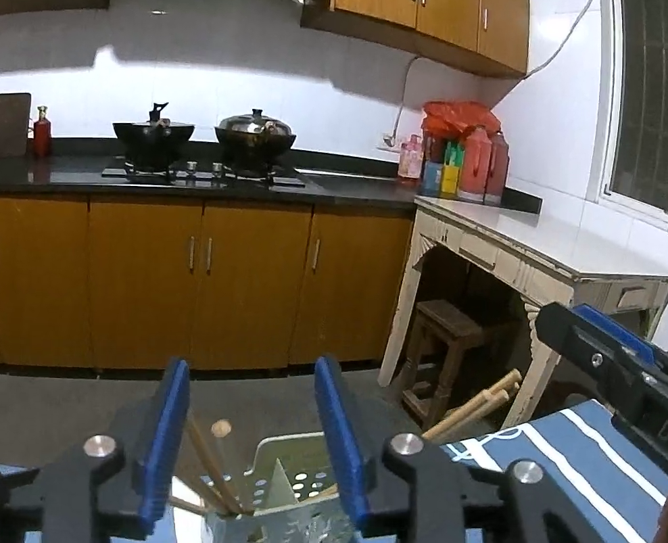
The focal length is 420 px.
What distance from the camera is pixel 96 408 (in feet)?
4.026

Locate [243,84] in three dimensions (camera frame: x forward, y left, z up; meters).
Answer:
(1.716, 0.385, 0.848)

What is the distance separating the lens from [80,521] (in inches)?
2.15

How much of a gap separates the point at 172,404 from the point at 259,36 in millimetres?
1940

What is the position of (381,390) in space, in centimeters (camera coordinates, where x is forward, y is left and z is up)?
(169.8, -21.2, -49.6)

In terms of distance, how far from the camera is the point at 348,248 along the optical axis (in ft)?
5.097

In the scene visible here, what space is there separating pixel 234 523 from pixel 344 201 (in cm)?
131.5

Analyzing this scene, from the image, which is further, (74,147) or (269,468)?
(74,147)

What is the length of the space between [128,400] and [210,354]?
363mm

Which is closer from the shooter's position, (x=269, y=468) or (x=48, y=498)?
(x=48, y=498)

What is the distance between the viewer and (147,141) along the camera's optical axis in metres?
1.309

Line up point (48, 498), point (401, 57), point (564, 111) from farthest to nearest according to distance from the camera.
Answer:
point (401, 57) → point (564, 111) → point (48, 498)

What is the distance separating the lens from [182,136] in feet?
4.559

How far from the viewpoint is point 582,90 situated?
5.121 feet

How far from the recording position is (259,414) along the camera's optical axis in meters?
1.432

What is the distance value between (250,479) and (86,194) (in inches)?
45.78

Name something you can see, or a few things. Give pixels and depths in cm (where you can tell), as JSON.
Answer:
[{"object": "pale green perforated utensil holder", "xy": [278, 535], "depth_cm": 25.9}, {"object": "stove", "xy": [207, 173], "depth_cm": 143.2}, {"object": "black counter", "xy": [65, 173]}, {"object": "wooden stool", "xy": [444, 339]}, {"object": "white side table", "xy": [545, 251], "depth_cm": 100.7}]

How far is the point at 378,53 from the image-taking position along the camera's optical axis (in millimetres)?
1904
